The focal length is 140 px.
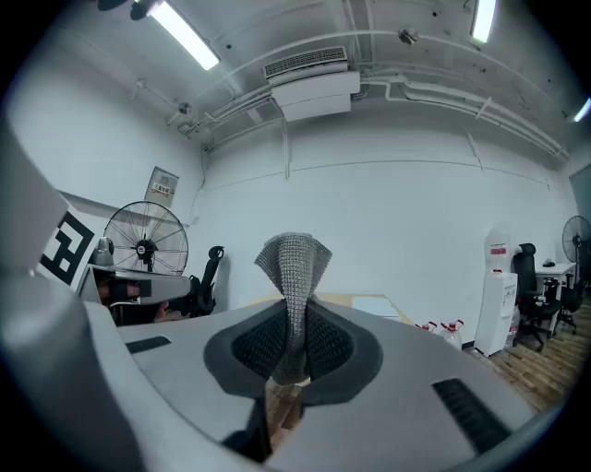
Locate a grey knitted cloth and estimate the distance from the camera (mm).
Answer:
[292,276], 98 mm

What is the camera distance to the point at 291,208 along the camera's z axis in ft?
5.239

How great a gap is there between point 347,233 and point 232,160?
2.174m

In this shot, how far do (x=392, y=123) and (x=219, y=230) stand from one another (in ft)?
9.449

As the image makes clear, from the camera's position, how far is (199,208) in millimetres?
2218

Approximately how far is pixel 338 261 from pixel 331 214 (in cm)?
48.5

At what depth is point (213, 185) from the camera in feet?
7.246

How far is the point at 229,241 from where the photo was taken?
1.847 meters

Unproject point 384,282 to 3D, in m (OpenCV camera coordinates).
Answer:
(0.816, 0.485, 1.120)

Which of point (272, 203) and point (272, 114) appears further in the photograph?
point (272, 114)

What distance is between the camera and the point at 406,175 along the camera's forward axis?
1.211 meters

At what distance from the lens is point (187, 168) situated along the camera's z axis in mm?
2054

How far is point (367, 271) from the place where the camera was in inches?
47.08

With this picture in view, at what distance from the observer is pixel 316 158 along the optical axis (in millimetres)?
1622

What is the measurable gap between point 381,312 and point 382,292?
2.218ft

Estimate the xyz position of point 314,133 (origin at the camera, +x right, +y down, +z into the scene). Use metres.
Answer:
(0.257, -1.350, 1.712)

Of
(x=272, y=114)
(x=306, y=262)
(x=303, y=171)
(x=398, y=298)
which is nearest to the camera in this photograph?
(x=306, y=262)

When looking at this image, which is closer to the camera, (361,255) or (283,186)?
(361,255)
